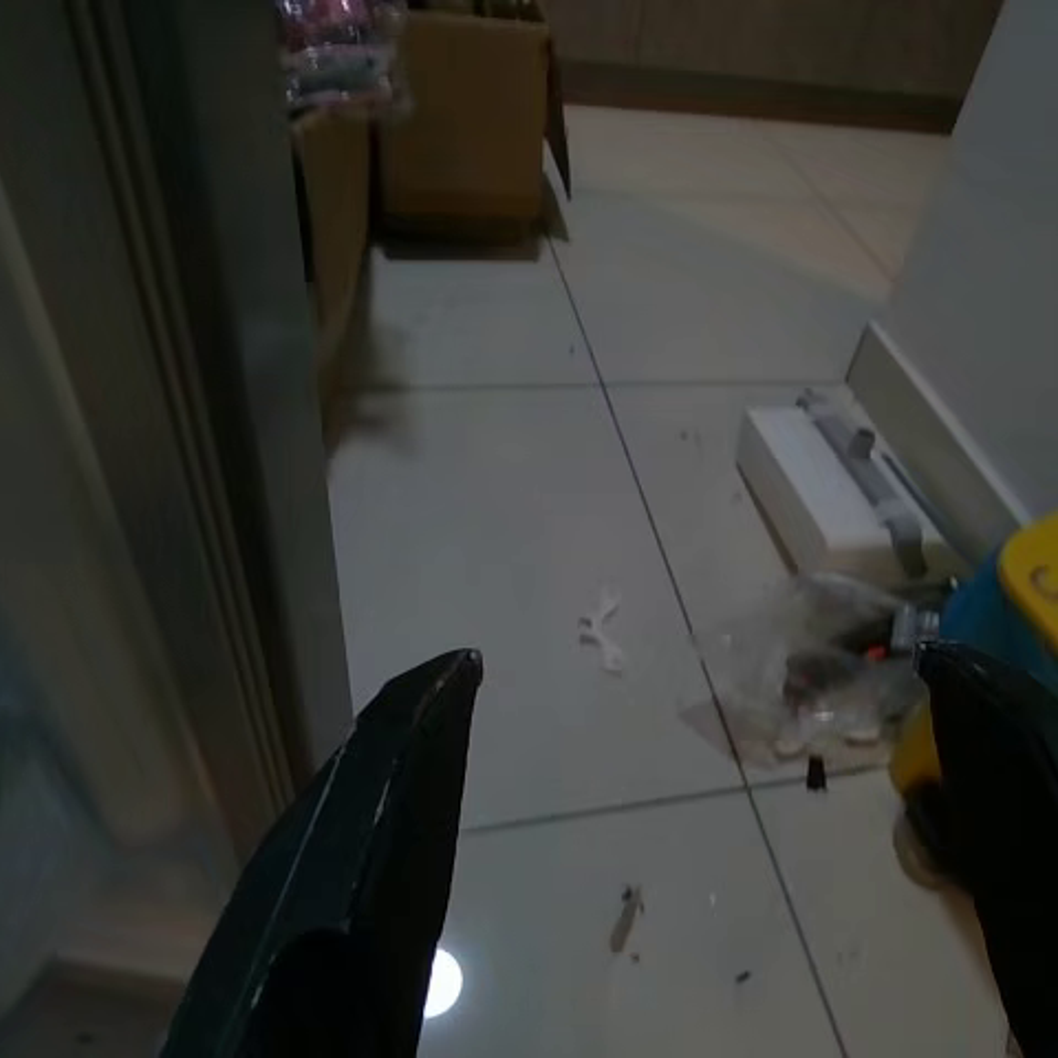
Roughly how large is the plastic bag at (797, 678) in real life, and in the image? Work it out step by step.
Actual span ~ 18.5 cm
Edges: (719, 695), (898, 657)
Apparent span = sqrt((898 - 719)**2 + (695 - 657)**2) = 183 px
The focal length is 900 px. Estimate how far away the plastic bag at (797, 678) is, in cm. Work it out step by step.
Depth = focal length * actual span / apparent span = 900 * 18.5 / 183 = 91.0 cm
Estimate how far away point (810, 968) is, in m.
0.724
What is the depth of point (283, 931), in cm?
6.9
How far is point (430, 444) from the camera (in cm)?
110.1
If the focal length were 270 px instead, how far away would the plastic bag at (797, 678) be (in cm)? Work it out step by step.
Depth = focal length * actual span / apparent span = 270 * 18.5 / 183 = 27.3 cm
